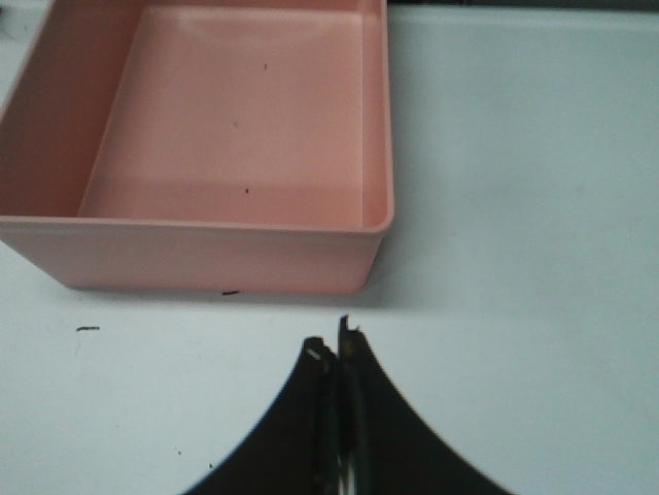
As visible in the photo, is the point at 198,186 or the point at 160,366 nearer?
the point at 160,366

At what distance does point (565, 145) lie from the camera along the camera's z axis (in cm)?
43.2

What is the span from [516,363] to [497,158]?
17.4 cm

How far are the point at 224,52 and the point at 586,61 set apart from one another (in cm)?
34.1

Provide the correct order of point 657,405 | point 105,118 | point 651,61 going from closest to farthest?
1. point 657,405
2. point 105,118
3. point 651,61

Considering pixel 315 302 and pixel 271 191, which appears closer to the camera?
pixel 315 302

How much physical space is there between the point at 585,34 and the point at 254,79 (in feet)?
1.072

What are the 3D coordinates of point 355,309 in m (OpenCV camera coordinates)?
(0.021, 0.052, 0.354)

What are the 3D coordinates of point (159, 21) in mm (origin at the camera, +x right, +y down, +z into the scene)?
(-163, -209, 498)

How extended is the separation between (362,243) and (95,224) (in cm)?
14.3

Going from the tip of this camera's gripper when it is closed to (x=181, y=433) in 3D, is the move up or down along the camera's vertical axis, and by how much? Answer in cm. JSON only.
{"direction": "down", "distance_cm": 8.9}

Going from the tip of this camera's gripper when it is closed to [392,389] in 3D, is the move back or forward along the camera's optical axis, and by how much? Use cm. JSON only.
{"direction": "back", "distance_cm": 2.8}

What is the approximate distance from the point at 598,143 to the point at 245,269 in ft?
1.050

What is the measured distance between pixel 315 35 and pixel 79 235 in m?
0.312

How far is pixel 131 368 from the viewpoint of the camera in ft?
1.088

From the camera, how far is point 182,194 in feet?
1.306

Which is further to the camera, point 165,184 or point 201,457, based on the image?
point 165,184

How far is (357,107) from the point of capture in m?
0.448

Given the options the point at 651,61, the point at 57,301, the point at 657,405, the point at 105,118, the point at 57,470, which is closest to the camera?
the point at 57,470

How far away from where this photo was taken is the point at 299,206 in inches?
15.53

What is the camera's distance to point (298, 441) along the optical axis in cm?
7.3

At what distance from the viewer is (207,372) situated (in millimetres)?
331

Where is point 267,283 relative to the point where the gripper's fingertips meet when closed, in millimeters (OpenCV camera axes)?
(-43, 0, 224)

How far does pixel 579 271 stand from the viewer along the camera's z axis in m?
0.372

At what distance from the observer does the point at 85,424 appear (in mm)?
314

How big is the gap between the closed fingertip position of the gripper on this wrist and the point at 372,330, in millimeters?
234

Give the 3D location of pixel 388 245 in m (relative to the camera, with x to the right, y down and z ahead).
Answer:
(0.047, 0.008, 0.381)
